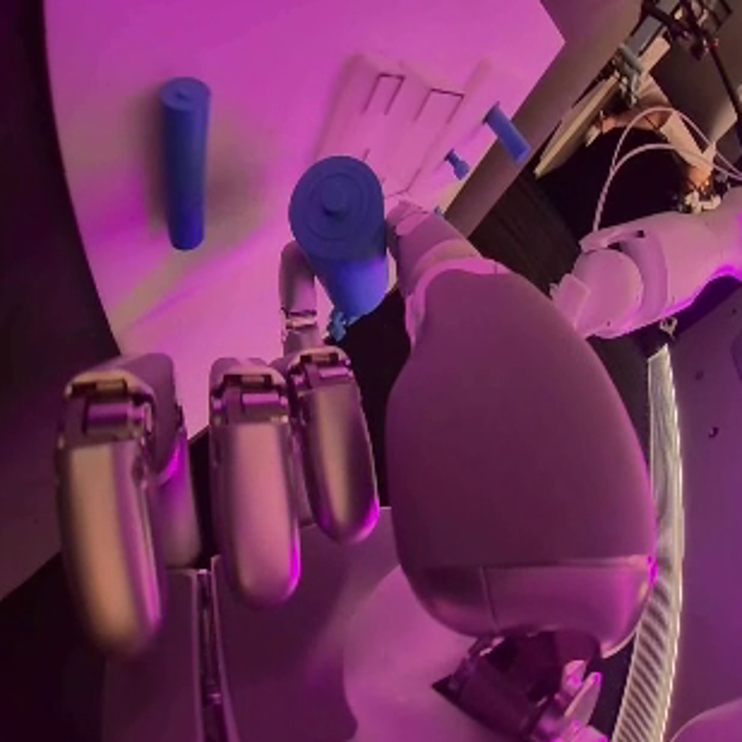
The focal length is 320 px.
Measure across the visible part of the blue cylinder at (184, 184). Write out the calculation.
Physical size: about 4.8 cm
Edges: (184, 78), (184, 250)
Size in pixels = 250 - 78 = 172 px
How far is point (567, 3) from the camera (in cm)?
19.4
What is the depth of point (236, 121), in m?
0.099
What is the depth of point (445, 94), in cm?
14.4
